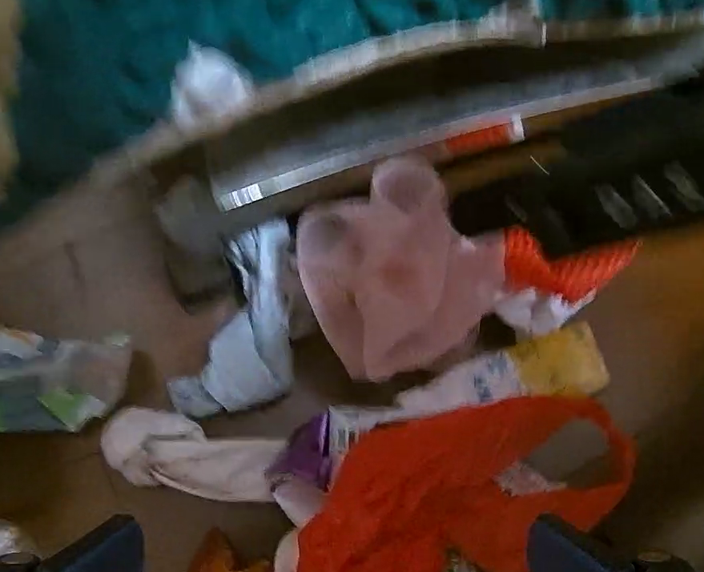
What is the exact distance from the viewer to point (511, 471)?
299 millimetres

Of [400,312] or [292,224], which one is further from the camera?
[292,224]

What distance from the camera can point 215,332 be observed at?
0.390m

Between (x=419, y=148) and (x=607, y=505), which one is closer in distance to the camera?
(x=607, y=505)

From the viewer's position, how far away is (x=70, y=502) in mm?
339

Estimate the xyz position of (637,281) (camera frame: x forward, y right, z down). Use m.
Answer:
(0.446, 0.229, -0.009)

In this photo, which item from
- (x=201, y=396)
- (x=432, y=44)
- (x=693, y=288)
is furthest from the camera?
(x=693, y=288)

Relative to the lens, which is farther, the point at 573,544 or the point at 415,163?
the point at 415,163

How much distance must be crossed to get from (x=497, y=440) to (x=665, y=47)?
0.321 metres

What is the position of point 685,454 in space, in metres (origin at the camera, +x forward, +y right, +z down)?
(0.402, 0.262, 0.122)

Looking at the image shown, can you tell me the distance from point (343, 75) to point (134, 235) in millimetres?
245

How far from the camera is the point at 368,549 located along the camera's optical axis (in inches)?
10.15

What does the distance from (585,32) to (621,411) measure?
0.906ft

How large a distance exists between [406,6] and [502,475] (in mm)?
227

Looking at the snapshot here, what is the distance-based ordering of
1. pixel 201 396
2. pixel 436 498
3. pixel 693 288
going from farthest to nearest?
pixel 693 288, pixel 201 396, pixel 436 498

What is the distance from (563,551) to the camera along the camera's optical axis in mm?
108

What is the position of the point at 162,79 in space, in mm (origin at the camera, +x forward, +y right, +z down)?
(160, -53, -61)

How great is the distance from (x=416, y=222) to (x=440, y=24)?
126 mm

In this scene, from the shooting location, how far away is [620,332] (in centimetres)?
42.8

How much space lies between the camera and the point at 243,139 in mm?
309

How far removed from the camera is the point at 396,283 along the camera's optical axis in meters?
0.318

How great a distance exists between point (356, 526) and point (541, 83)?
0.925ft

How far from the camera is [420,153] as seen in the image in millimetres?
332
